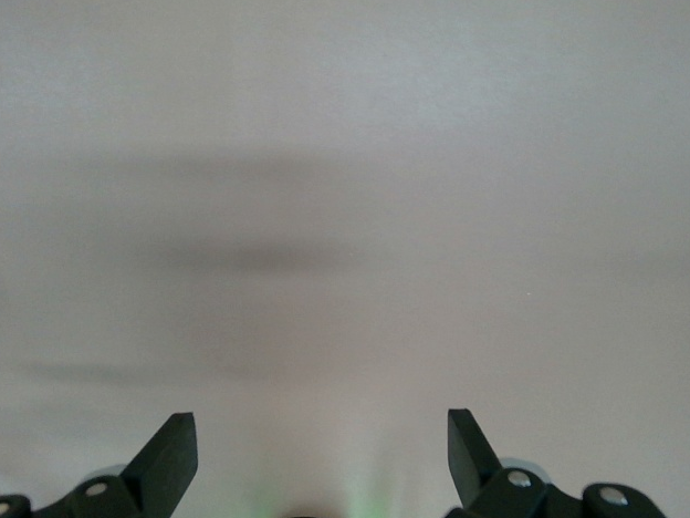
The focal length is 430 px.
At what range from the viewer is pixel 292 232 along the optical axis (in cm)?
52.3

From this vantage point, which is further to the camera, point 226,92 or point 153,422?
point 153,422

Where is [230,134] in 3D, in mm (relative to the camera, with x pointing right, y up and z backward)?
(-130, 141, -487)

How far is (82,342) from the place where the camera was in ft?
1.873

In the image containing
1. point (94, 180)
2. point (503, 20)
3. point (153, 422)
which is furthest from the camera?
point (153, 422)

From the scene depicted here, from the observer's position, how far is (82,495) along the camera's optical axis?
0.101 meters

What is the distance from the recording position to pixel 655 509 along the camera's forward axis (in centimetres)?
9.1

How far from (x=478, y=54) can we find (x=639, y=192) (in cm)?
25.7

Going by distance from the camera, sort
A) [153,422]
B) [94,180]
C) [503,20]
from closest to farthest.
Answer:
[503,20] → [94,180] → [153,422]

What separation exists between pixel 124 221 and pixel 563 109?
0.530 metres

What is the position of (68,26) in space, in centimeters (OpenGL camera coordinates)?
(-29.2, 24.6, -45.3)

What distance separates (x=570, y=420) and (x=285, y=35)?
629 mm

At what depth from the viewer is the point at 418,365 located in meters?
0.580

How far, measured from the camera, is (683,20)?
17.65 inches

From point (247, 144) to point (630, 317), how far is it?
21.13 inches

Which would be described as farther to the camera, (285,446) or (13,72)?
(285,446)

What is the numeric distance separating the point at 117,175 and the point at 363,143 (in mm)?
289

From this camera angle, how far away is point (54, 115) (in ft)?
1.580

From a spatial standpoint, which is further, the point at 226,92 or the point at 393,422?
the point at 393,422

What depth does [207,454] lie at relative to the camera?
2.060 feet

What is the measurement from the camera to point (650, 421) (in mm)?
608

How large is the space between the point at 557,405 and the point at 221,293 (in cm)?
49.2

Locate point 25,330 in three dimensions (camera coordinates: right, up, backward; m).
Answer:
(-0.421, -0.094, -0.565)
